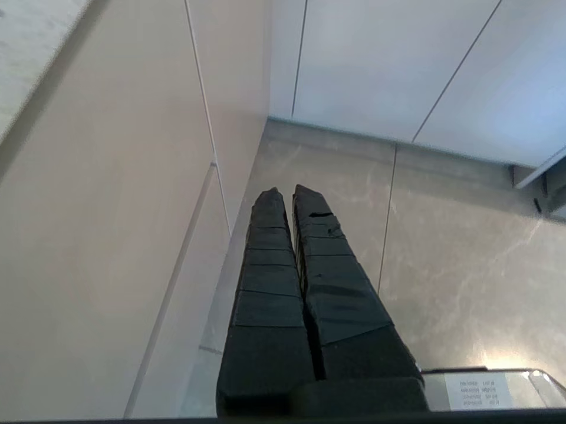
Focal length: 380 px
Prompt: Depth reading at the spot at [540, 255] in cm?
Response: 98.9 centimetres

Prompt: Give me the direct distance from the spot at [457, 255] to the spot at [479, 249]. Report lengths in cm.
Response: 5.9 centimetres

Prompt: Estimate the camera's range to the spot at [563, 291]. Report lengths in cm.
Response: 95.9 centimetres

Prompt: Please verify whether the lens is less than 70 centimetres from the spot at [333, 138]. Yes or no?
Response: no

